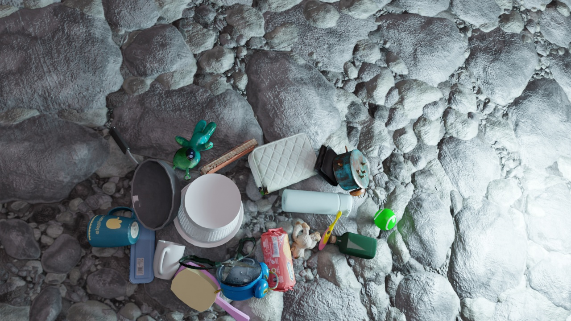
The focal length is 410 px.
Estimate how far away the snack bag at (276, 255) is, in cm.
112.9
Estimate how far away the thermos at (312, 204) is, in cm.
120.3
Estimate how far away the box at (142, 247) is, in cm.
108.7
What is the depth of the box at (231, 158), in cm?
117.6
